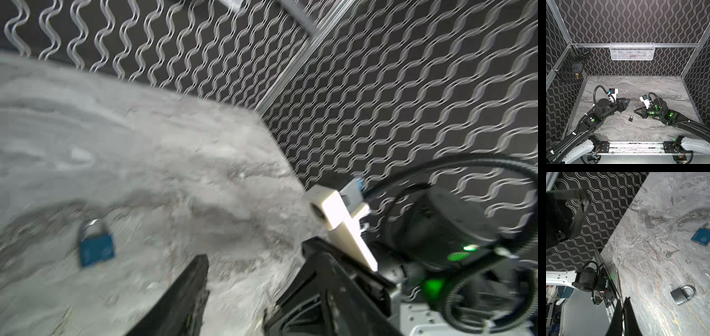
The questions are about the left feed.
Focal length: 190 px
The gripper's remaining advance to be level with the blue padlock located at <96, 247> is 127 mm.
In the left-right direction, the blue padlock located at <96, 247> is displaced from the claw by 237 mm left.
